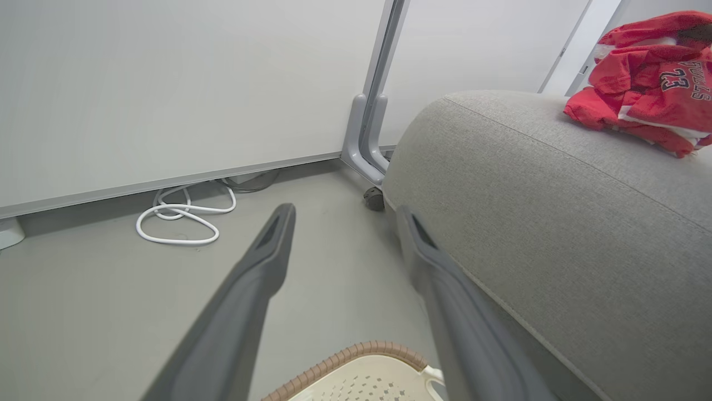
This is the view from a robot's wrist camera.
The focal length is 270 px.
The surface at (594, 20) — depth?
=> 108.8 cm
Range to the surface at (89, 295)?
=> 37.9 cm
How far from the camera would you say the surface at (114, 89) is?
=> 37.8 cm
